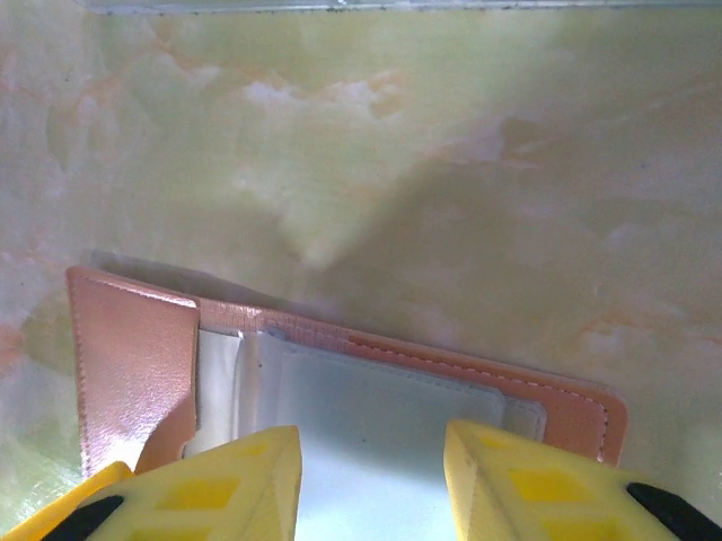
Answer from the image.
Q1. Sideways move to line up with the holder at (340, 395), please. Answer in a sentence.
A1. It comes to 0.008 metres left.

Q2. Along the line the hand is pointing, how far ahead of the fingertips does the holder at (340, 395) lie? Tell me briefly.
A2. The holder at (340, 395): 0.016 metres.

